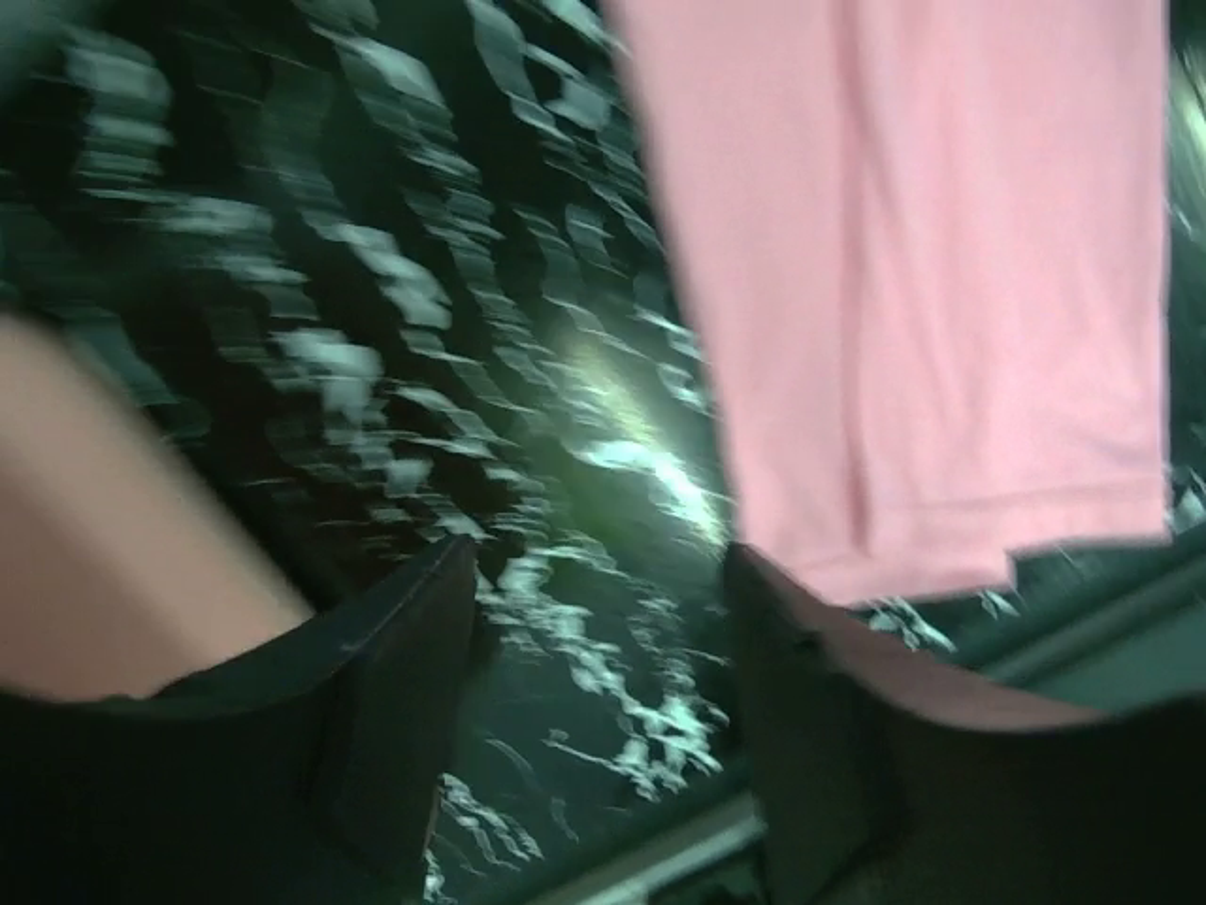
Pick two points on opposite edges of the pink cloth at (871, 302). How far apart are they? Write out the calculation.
Actual span ≈ 19.7 cm
Endpoints: (684, 302), (1161, 302)
Span in pixels = 1161 − 684 = 477 px
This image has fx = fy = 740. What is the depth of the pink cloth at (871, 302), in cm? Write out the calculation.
Depth = focal length × actual span ÷ span in pixels = 740 × 19.7 ÷ 477 = 30.6 cm
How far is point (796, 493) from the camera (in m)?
0.341
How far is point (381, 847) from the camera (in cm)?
8.8
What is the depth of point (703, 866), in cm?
42.3
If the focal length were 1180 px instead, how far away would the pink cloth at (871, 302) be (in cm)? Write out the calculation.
Depth = focal length × actual span ÷ span in pixels = 1180 × 19.7 ÷ 477 = 48.7 cm
